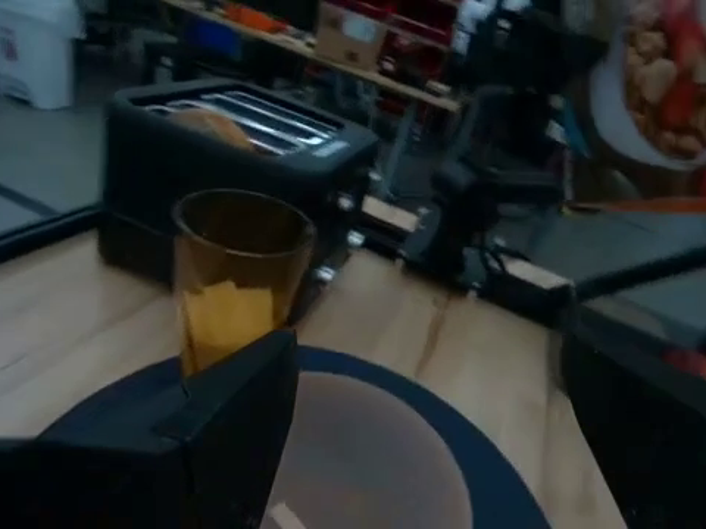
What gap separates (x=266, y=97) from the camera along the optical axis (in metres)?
0.61

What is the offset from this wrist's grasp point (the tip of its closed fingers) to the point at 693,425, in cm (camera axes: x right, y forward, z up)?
(2.9, -4.5, -0.3)

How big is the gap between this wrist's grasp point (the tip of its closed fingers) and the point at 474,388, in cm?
41.3

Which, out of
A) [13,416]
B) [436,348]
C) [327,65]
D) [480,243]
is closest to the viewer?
[13,416]

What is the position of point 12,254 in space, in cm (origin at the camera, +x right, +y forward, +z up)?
(-32.5, 48.2, 0.9)

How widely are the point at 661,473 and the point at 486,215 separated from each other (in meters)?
0.56

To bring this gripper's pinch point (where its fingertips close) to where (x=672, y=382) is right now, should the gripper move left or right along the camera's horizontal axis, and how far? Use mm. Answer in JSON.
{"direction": "right", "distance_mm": 32}

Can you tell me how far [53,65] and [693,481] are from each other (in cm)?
364.3

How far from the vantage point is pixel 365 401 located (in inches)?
14.11

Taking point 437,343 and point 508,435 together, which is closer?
point 508,435

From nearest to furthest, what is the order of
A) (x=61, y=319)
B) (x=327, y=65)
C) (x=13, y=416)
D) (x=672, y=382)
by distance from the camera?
(x=672, y=382) < (x=13, y=416) < (x=61, y=319) < (x=327, y=65)

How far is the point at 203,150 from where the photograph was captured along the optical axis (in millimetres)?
421

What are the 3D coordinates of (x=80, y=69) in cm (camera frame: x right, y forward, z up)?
(-211.1, 388.2, 151.6)

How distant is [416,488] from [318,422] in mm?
88

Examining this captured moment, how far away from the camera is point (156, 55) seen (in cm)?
297.4

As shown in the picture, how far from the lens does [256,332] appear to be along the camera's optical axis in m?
0.34

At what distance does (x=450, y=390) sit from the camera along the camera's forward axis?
478mm

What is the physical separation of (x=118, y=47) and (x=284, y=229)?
457.5cm

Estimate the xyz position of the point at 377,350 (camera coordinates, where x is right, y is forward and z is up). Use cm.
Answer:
(2.7, 50.2, -9.1)

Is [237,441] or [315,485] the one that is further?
[315,485]

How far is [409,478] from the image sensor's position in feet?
1.08

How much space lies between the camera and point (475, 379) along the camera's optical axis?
504mm

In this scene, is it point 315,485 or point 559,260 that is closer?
point 315,485

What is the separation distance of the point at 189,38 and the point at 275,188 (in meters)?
3.20

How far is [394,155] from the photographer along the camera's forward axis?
327.6 centimetres

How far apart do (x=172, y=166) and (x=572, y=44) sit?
0.36m

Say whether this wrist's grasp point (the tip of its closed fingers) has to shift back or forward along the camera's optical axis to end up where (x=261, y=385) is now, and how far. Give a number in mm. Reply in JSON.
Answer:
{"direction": "back", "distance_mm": 24}
